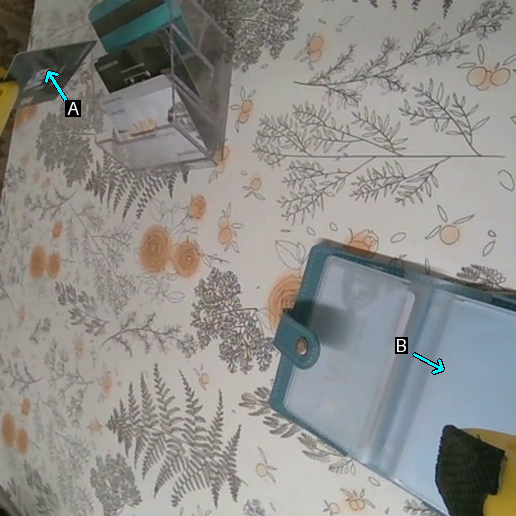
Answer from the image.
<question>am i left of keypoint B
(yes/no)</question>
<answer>Yes.</answer>
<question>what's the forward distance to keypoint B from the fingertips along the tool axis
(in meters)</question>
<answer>0.119 metres or so.</answer>
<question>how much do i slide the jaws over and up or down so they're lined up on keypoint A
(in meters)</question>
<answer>Move 0.087 metres to the left and 0.049 metres up.</answer>
